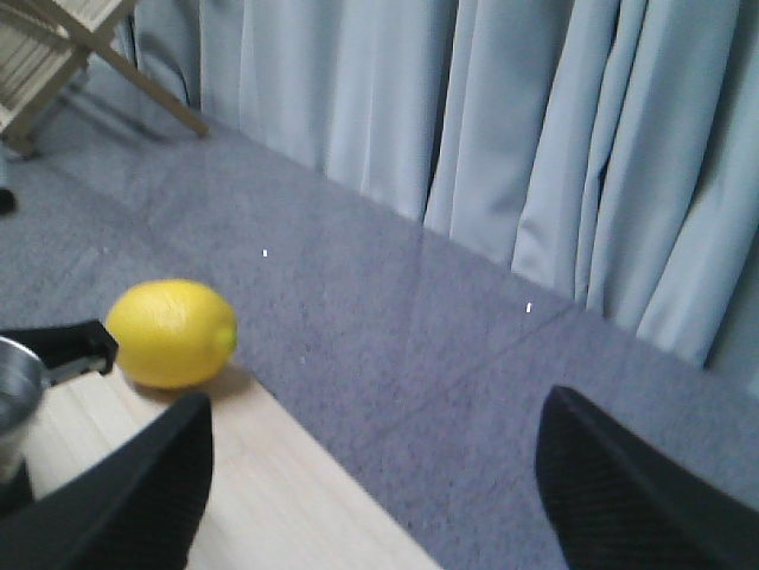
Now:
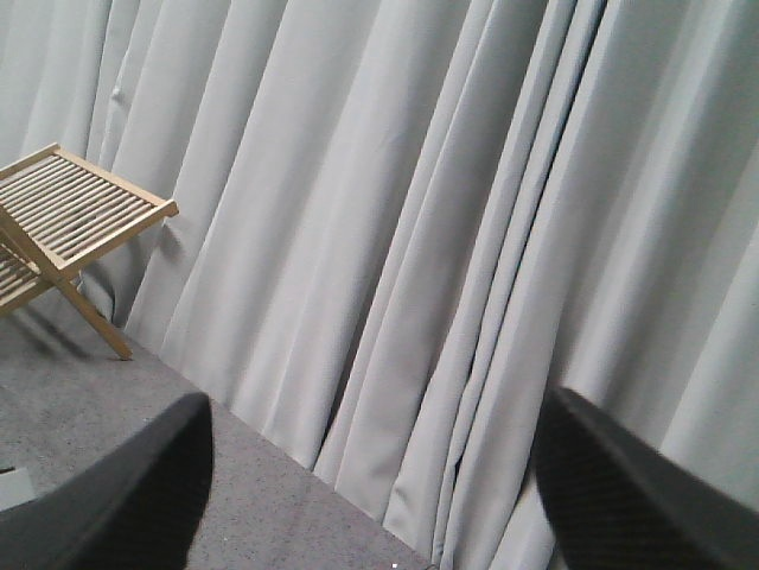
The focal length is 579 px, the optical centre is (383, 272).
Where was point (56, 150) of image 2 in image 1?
out of view
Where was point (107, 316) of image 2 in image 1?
[182, 99]
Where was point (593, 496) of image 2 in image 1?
on the gripper
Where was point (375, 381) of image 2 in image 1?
[480, 94]
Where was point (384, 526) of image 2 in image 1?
[513, 269]
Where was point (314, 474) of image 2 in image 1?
[425, 224]
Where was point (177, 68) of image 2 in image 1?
out of view
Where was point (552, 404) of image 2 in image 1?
on the gripper
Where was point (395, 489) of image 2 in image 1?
[523, 223]
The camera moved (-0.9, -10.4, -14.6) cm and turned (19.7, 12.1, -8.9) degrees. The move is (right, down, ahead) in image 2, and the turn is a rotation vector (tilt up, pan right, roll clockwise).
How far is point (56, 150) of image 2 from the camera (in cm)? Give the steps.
In image 1: out of view, so can't triangulate
Depth ≈ 115.0 cm
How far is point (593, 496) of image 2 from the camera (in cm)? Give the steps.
In image 1: it moves with the camera, so can't triangulate
Depth ≈ 9.1 cm
